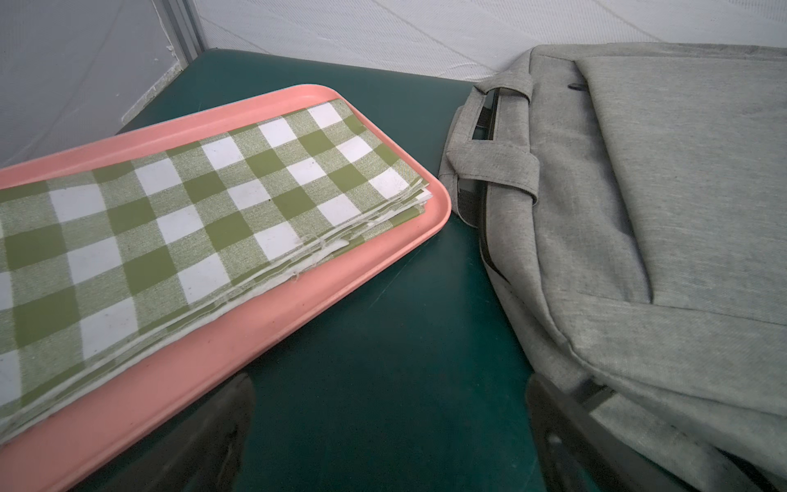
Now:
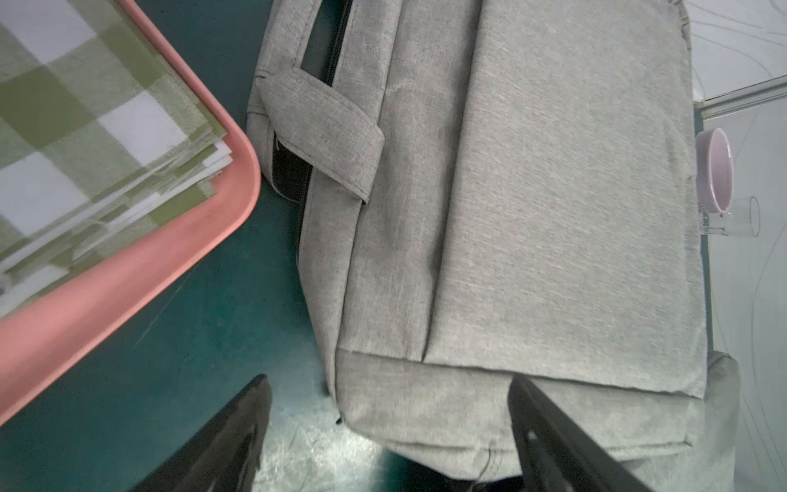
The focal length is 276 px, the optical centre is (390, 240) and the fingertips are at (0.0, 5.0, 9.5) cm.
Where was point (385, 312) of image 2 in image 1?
[585, 262]
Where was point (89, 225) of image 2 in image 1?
[362, 223]
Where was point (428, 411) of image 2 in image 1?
[690, 347]
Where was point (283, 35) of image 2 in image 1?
[458, 136]
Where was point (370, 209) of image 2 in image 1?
[541, 204]
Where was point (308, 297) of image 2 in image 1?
[502, 261]
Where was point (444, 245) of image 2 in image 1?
[628, 208]
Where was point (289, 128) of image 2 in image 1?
[470, 166]
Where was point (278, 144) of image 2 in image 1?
[459, 188]
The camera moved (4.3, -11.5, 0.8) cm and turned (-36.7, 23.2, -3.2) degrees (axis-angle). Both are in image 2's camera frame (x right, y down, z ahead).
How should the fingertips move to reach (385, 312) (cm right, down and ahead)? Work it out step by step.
In image 1: (585, 262)
Lens distortion: small
With the camera's turn undone = (585, 262) rotated by (36.7, -23.2, 3.2) degrees = (466, 87)
Disparity in y = 87 - 312 = -225 px
Pixels from centre = 87 - 240 = -153 px
Depth = (focal length × move down - pixels from centre × move ahead) / disparity = (276 × (-11.5) - (-153) × 0.8) / (-225) = (-3174 - (-122.4)) / (-225) = -3051.6 / (-225) = 13.6 cm
Right of the camera ≈ -0.3 cm
Down from the camera ≈ 3.3 cm
From the fingertips = (right, down, depth) - fingertips = (-0.3, 3.3, 13.6) - (0.0, 5.0, 9.5) = (-0.3, -1.7, 4.1) cm
If I closed now, would that point be between the fingertips? no
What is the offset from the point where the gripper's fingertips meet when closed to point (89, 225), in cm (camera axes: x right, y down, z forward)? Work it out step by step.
In image 1: (362, 223)
Lens distortion: small
With the camera's turn undone = (362, 223) rotated by (36.7, -23.2, 3.2) degrees = (207, -28)
Disparity in y = -28 - 225 = -253 px
Pixels from centre = -28 - 240 = -268 px
Depth = (focal length × move down - pixels from centre × move ahead) / disparity = (276 × (-11.5) - (-268) × 0.8) / (-253) = (-3174 - (-214.4)) / (-253) = -2959.6 / (-253) = 11.7 cm
Right of the camera = (x - centre x) × depth / focal length = (89 - 390) × 11.7 / 276 = -12.8 cm
Down from the camera = (y - centre y) × depth / focal length = (225 - 240) × 11.7 / 276 = -0.6 cm
From the fingertips = (right, down, depth) - fingertips = (-12.8, -0.6, 11.7) - (0.0, 5.0, 9.5) = (-12.8, -5.6, 2.2) cm
If I closed now, would that point be between the fingertips? no
